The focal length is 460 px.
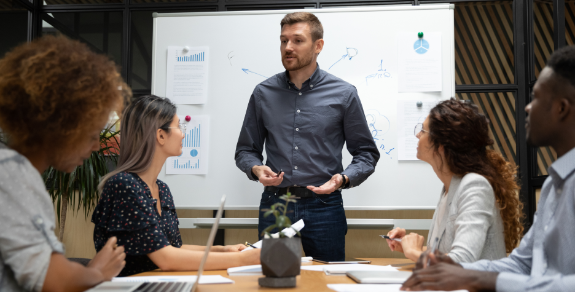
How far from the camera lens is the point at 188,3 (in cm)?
378

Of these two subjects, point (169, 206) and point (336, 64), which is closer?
point (169, 206)

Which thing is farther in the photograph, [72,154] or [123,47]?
[123,47]

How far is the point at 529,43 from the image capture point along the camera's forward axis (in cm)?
353

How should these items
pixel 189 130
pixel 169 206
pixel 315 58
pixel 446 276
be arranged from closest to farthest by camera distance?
pixel 446 276 < pixel 169 206 < pixel 315 58 < pixel 189 130

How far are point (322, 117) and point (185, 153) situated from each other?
1.11 metres

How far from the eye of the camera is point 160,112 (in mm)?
2030

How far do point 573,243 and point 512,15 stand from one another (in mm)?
3092

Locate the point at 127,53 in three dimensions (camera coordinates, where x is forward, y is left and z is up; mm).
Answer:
(3808, 1322, 767)

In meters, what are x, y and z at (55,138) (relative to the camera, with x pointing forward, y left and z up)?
(1.11, 0.56, 0.02)

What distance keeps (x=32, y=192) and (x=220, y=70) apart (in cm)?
233

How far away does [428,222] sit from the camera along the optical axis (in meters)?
3.10

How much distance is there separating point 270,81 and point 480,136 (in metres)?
1.36

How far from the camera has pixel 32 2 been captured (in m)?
3.91

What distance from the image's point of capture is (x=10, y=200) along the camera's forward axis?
3.33 feet

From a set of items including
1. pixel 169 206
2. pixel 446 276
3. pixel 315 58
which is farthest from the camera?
pixel 315 58

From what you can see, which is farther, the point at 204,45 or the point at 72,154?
the point at 204,45

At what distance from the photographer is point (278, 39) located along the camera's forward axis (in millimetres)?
3294

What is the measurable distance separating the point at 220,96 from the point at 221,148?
370mm

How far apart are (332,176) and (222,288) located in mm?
1459

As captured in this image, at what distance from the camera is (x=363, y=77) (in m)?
3.20

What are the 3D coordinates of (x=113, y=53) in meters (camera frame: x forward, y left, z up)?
(3.87, 1.46, 0.78)

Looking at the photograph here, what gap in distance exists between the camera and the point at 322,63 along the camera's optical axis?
323cm
